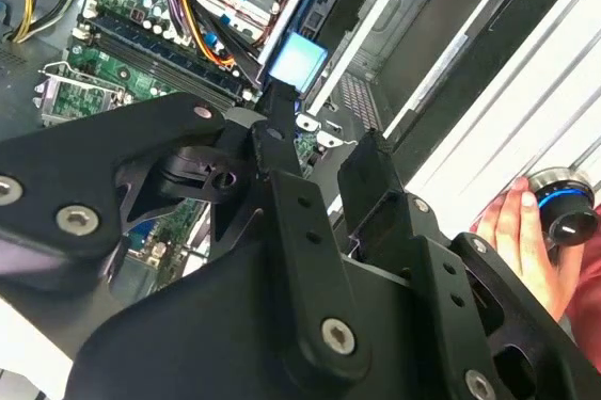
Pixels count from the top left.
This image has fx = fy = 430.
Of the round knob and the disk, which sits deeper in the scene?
round knob
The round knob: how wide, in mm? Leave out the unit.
57
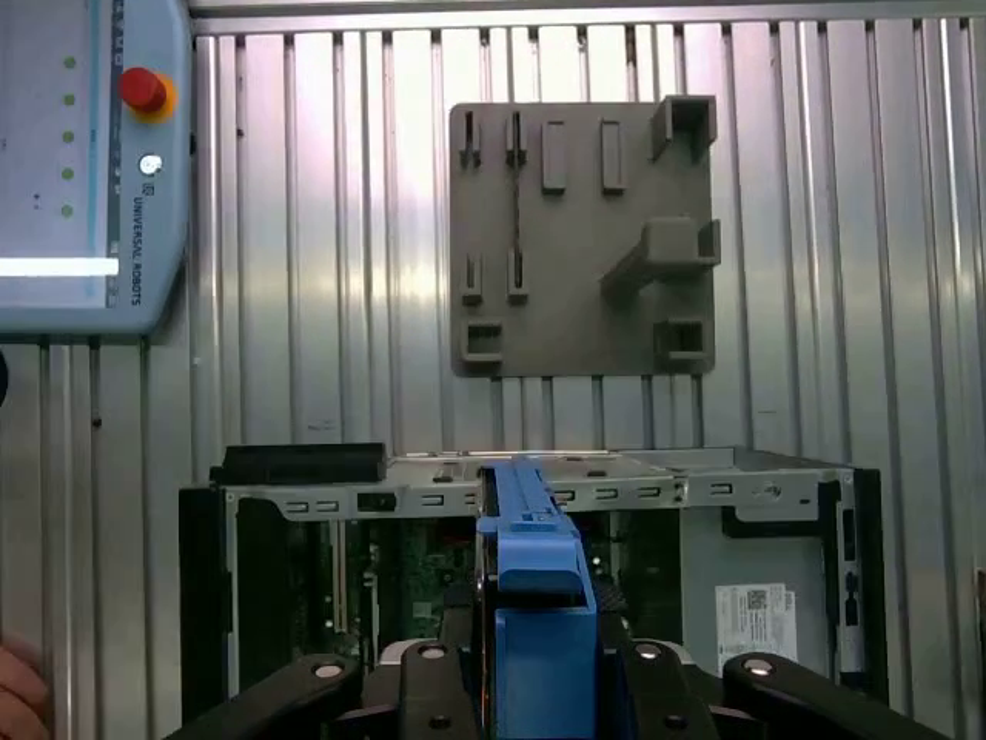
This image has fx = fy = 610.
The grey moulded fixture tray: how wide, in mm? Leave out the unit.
204
